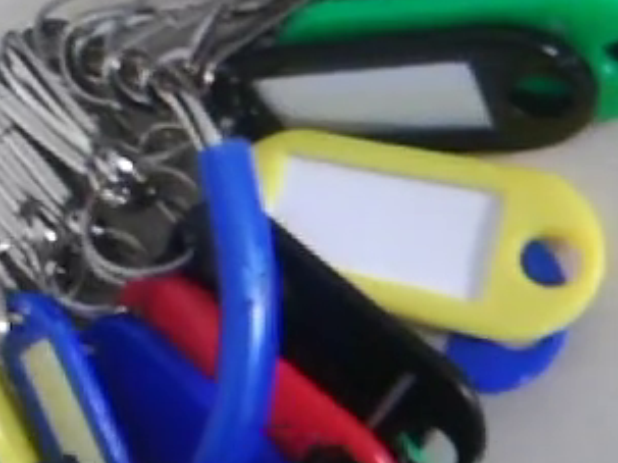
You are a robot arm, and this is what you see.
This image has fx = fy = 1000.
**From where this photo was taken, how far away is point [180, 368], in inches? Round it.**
About 5 inches

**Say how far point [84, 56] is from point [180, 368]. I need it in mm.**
About 54 millimeters

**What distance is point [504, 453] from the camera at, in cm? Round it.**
About 13 centimeters

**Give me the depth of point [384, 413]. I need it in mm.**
About 125 millimeters

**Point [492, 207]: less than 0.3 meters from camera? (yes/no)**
Yes

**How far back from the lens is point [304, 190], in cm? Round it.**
About 14 centimeters

